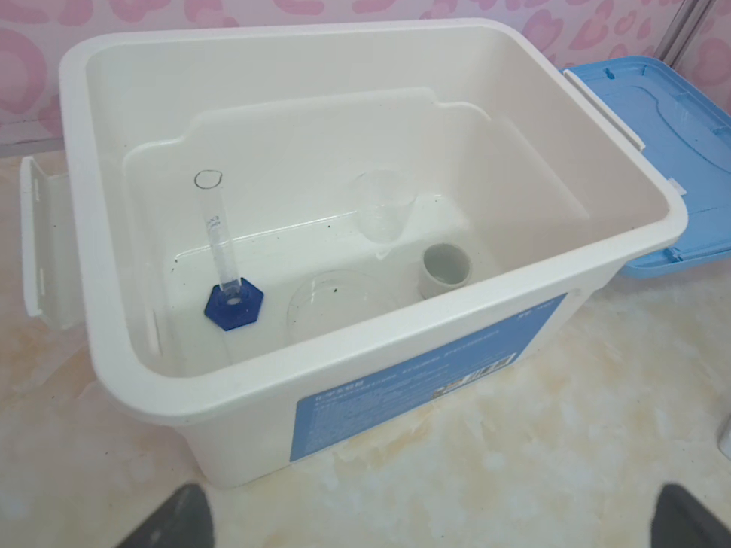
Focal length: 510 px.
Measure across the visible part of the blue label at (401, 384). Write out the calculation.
True size ≈ 17.7 cm
Edge pixels: (294, 431), (544, 323)
Size in pixels = sqrt((544 - 294)^2 + (431 - 323)^2) = 272 px
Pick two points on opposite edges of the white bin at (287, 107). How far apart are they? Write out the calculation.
True size ≈ 35.4 cm
Edge pixels: (43, 316), (574, 79)
Size in pixels = sqrt((574 - 43)^2 + (316 - 79)^2) = 581 px
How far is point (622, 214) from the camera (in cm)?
34.8
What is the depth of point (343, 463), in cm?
34.2
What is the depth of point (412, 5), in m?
0.58
